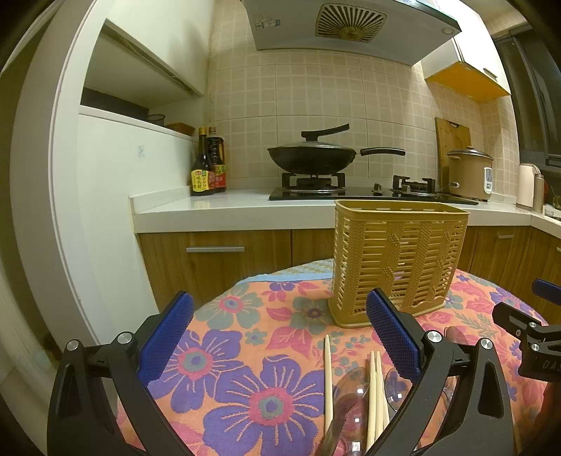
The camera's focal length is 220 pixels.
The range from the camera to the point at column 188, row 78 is 689 millimetres.
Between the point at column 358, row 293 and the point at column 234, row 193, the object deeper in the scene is the point at column 234, row 193.
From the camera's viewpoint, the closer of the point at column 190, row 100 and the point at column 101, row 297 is the point at column 101, row 297.
